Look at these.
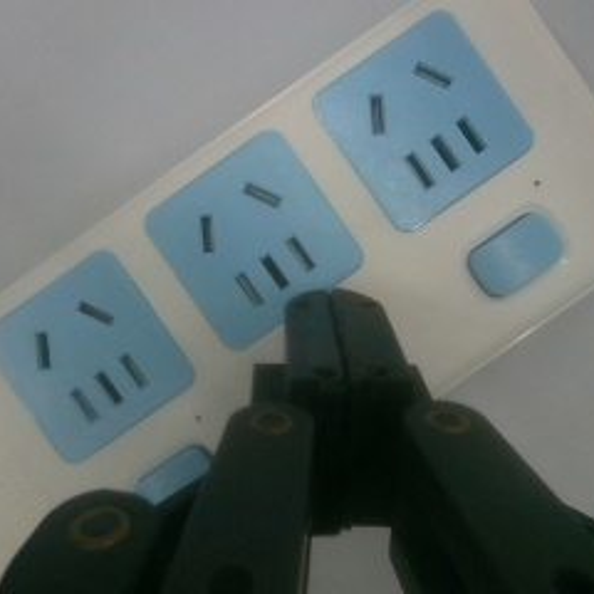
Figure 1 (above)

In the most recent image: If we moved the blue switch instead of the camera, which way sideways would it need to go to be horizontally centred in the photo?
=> left
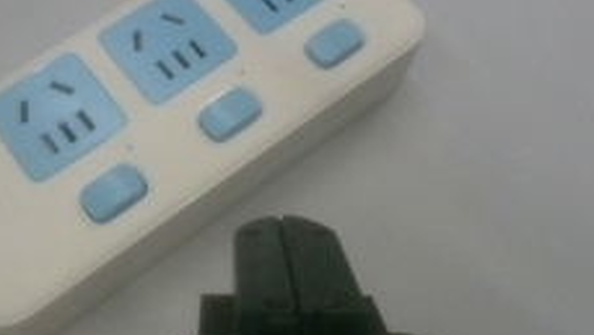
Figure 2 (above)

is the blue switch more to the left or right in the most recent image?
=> left
